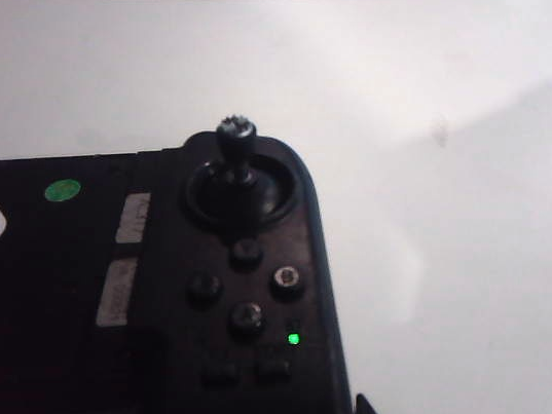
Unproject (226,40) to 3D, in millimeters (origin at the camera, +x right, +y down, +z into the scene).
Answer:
(-25, -83, 238)

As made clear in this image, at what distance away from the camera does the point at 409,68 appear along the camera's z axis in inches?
8.77

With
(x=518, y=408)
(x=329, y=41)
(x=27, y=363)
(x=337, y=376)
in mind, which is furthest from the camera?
(x=329, y=41)

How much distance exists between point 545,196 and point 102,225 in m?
0.156

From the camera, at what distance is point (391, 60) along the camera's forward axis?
227 mm

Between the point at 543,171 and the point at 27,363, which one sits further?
the point at 543,171

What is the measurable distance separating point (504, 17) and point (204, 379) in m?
0.251

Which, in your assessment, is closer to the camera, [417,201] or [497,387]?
[497,387]

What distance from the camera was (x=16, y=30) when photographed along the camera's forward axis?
243 millimetres

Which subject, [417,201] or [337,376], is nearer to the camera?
[337,376]

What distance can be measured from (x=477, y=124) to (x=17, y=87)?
0.664 ft

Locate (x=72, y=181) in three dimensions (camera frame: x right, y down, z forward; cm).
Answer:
(-6.1, -0.8, 14.5)

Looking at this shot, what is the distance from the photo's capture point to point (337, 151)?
7.47 inches

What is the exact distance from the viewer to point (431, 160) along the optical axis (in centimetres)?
18.6

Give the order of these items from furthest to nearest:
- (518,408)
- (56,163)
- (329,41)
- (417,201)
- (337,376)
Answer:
(329,41) → (417,201) → (56,163) → (518,408) → (337,376)

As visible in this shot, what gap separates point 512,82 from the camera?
0.216 m

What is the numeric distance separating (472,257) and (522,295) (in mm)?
19

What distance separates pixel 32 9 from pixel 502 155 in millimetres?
244

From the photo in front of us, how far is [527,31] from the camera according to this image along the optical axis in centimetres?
24.2

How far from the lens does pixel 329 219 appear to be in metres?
0.169

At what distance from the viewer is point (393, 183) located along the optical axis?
7.04 inches

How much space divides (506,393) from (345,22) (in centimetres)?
19.3

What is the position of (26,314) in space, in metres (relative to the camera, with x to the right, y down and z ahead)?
(-0.059, 0.025, 0.113)
